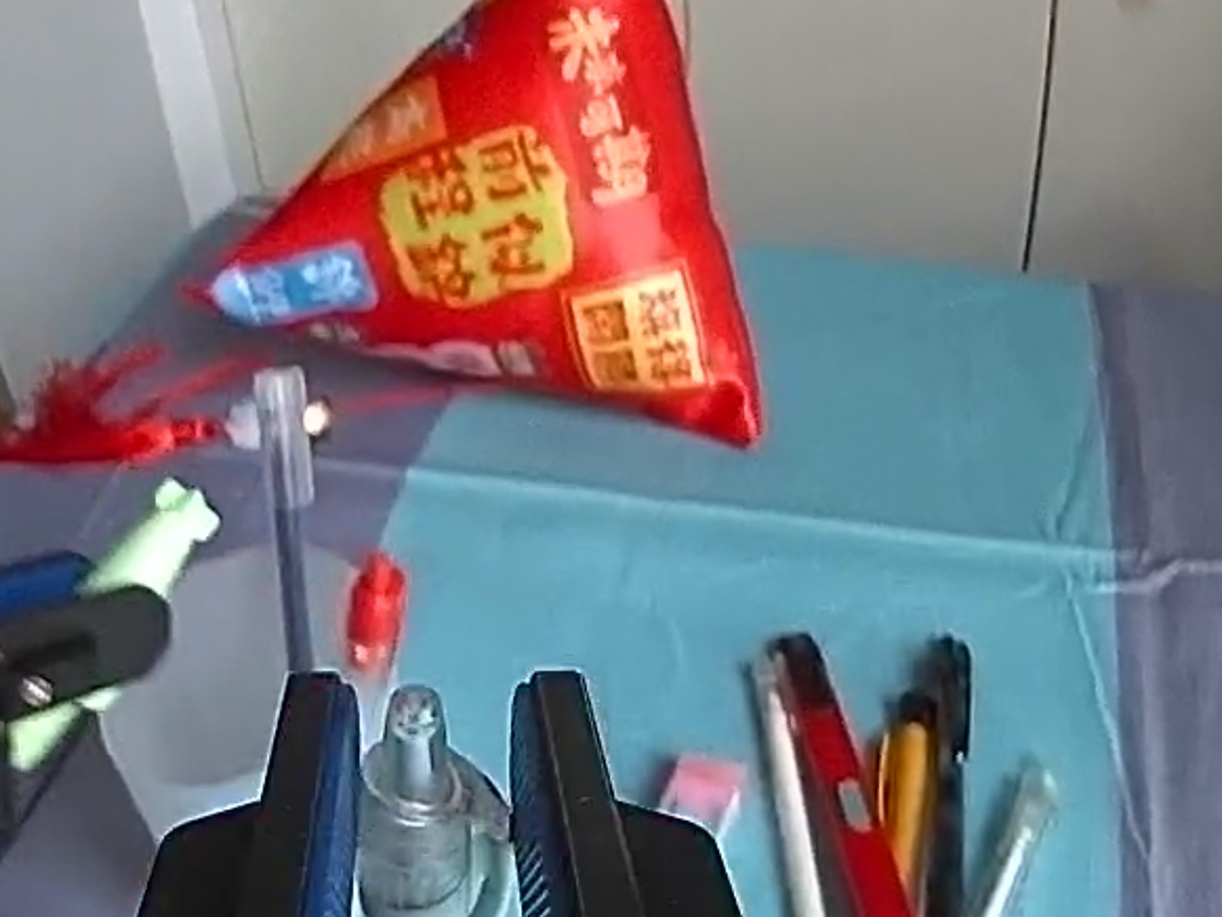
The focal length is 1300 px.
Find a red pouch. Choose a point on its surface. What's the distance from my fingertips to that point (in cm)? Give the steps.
Where the fingertips would meet: at (439, 732), depth ≈ 12.9 cm
Red pouch: at (505, 215), depth ≈ 43.2 cm
Forward = object depth - fingertip depth = 43.2 - 12.9 = 30.3 cm
Right of the fingertips ≈ 2.5 cm
Down from the fingertips ≈ -9.0 cm
Straight-line distance = √(forward² + right² + down²) = √(30.3² + 2.5² + (-9.0)²) = 31.7 cm
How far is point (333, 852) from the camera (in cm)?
9.5
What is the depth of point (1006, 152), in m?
0.695
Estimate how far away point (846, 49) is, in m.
0.695
